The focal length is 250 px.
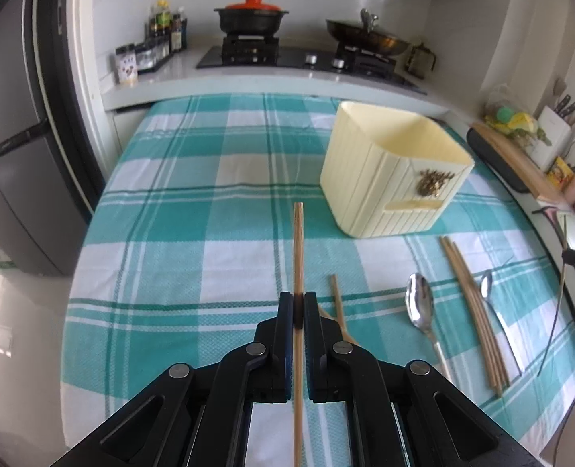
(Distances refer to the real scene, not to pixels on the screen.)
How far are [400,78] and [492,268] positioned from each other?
761mm

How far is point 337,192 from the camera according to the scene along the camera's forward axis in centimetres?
29.3

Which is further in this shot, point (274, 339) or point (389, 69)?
point (389, 69)

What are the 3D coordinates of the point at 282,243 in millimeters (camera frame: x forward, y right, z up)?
(277, -6, -11)

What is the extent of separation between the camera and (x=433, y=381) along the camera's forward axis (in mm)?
52

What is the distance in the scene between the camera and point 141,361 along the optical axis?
0.17 meters

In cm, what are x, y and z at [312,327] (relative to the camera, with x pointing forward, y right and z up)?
(8.5, 0.9, -3.4)

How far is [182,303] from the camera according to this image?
21.8 centimetres

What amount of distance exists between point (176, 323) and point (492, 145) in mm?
782

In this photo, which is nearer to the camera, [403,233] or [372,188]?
[372,188]

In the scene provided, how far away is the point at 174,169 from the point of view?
13.33 inches

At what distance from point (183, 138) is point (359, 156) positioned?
0.32 meters

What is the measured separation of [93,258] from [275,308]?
22.4 cm

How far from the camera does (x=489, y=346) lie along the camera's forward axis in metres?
0.20

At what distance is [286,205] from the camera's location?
314 millimetres

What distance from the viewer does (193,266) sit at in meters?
0.24

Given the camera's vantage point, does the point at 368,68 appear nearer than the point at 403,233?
No
